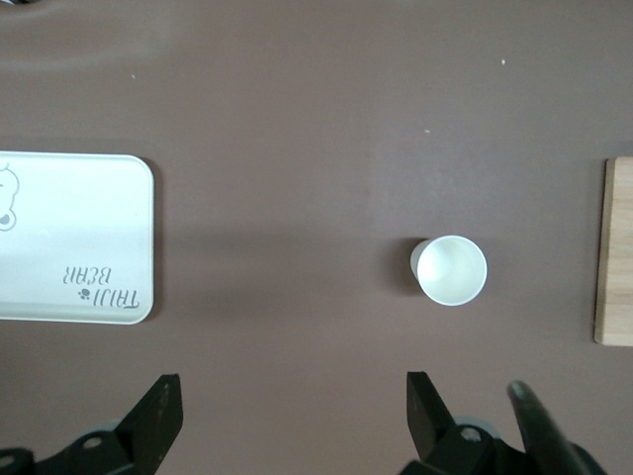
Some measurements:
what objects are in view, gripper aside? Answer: white tray, white cup, wooden board
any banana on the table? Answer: no
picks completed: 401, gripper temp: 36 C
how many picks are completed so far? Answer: 401 picks
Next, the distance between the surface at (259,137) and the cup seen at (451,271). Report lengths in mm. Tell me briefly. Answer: Estimated: 299 millimetres.
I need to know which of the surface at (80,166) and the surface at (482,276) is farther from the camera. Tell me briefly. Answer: The surface at (80,166) is further.
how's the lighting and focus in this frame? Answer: Lighting is a bit dim with soft shadows, and the focus is reasonably clear.
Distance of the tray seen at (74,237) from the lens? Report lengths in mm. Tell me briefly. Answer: Maybe 505 millimetres.
